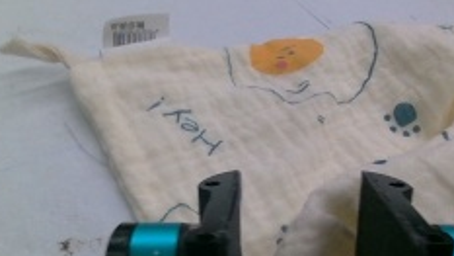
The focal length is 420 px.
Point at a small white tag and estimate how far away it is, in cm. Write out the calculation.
Location: (137, 28)
Edge pixels: (104, 34), (168, 24)
Apparent size = √((168 − 104)² + (34 − 24)²) = 65 px
Real size ≈ 3.2 cm
Distance from the camera = focal length × real size ÷ apparent size = 420 × 3.2 ÷ 65 = 20.7 cm
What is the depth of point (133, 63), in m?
0.184
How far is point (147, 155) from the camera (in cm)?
16.0
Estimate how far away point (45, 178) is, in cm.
15.0
